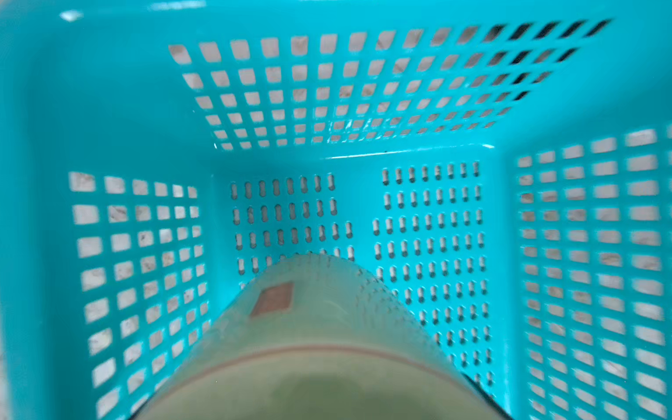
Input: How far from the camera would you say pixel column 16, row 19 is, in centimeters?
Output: 7.4 centimeters
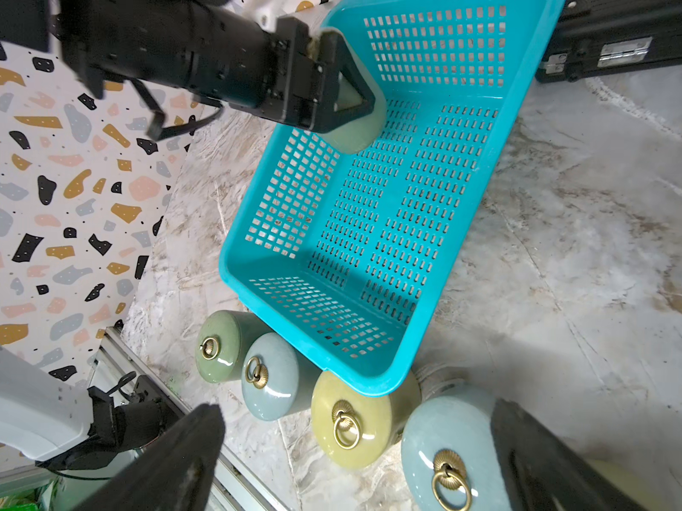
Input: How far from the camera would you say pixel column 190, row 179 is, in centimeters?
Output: 66.3 centimeters
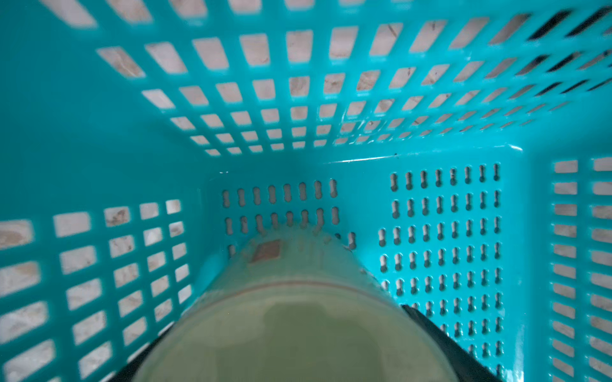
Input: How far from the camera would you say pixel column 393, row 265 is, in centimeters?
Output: 13.2 centimeters
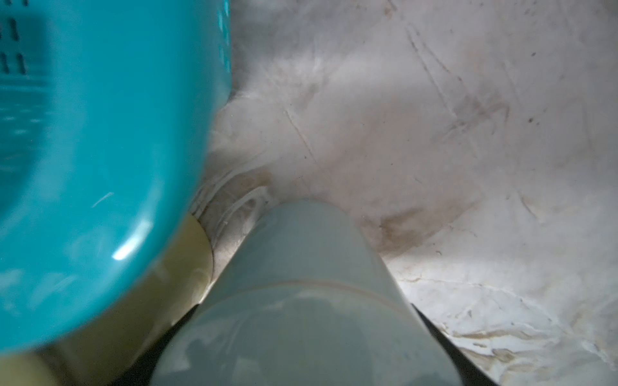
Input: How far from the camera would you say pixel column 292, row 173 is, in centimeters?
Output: 12.6 centimeters
